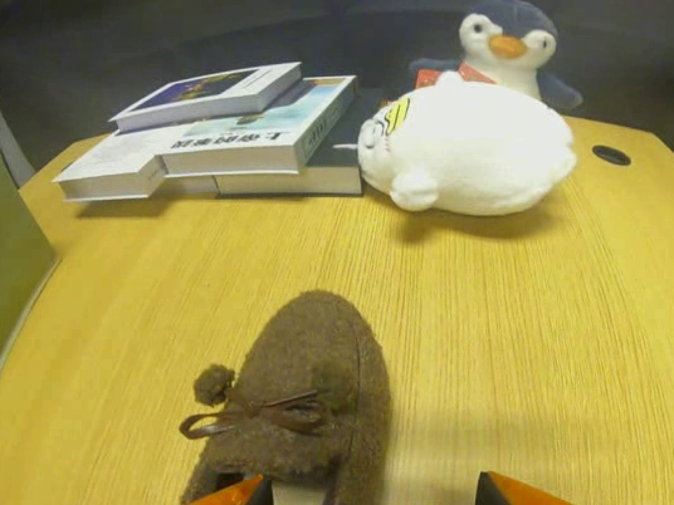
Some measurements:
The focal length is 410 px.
How much is the distance from the wooden table at column 590, row 359 to the penguin plush at column 508, row 45? Report lengths in inches. Digits only.
13.8

Guess how far the penguin plush at column 508, row 45 is from the lens. Report lengths in inches. Digits only.
13.7

Between point column 113, row 135 and the wooden table at column 590, row 359, which is further from where the shot was taken?
point column 113, row 135

From the viewpoint of this shot, is the white plush toy at column 470, row 158 under 30 inches away? Yes or no?
yes

Let me check the distance from point column 113, row 135 to the white plush toy at column 470, row 158. Report lengths in inches. Digits only.
19.5

For the brown fuzzy shoe at column 313, row 410 and point column 83, row 214, whose distance to the camera is larger?
point column 83, row 214

